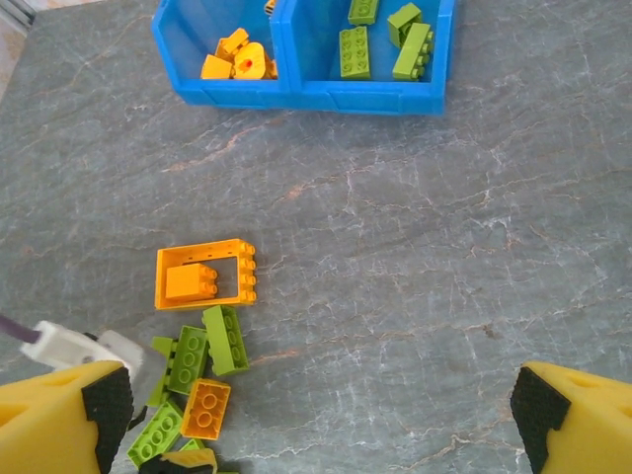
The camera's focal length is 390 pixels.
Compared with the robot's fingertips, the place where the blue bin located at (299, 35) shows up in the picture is higher.
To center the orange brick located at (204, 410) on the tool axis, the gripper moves 4 inches left and 9 inches down.
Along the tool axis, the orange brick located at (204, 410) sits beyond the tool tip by 7 inches.
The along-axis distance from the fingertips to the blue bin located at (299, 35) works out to 14 inches.
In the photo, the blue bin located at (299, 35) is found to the left of the gripper.
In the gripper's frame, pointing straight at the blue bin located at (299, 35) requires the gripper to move up.
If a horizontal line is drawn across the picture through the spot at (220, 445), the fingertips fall above it.
